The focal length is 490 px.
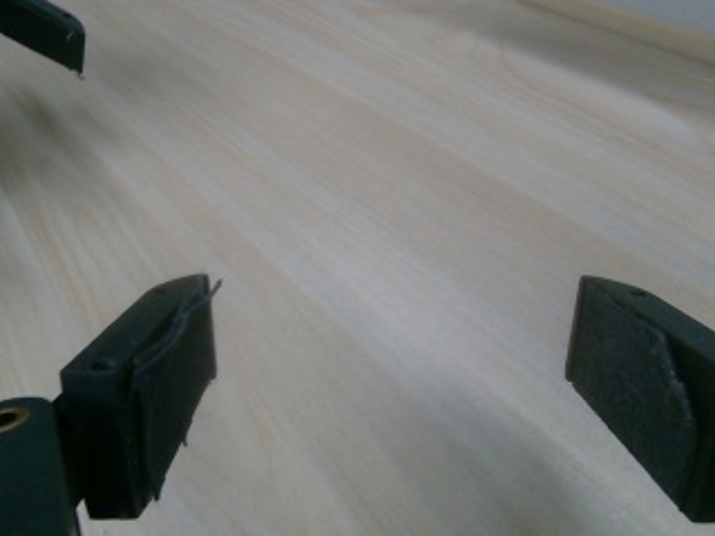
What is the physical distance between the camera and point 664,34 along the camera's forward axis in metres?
0.198

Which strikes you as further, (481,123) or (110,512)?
(481,123)

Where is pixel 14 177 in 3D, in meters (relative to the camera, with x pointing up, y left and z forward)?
(0.045, 0.169, 0.233)

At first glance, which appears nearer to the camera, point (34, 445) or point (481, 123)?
point (34, 445)

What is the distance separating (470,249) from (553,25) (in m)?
0.131

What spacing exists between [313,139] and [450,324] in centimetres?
10.5

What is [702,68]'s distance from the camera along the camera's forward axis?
192 millimetres

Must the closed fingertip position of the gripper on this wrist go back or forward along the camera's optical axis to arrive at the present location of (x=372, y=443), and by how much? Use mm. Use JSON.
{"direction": "forward", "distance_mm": 22}

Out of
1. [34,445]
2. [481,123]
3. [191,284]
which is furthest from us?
[481,123]

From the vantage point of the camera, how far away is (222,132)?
223 millimetres

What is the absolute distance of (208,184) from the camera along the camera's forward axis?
0.674 ft

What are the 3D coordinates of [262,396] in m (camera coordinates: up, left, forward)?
(-0.039, 0.029, 0.148)

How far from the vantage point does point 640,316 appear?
8.0 centimetres

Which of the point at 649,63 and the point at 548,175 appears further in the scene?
the point at 649,63

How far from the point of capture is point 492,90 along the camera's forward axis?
0.677 ft

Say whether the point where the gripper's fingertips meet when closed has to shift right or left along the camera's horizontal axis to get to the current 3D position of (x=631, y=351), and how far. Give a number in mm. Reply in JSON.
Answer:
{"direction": "right", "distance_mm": 40}

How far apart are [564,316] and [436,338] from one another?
0.038 m

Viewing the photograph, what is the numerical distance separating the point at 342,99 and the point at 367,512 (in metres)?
0.170

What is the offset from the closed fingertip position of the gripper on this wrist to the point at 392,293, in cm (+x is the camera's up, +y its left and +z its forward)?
(-0.2, -0.5, 4.8)

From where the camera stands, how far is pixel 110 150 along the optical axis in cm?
23.1

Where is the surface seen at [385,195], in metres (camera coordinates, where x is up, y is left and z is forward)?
(0.027, -0.010, 0.184)

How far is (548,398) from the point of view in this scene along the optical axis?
0.438 ft

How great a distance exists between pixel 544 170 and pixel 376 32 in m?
0.123

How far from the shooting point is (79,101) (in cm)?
26.1

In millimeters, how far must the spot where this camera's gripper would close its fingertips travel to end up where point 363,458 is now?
50

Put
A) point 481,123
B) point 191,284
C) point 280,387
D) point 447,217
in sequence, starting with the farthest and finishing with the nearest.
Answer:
1. point 481,123
2. point 447,217
3. point 280,387
4. point 191,284

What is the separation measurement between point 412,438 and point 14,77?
1.048 feet
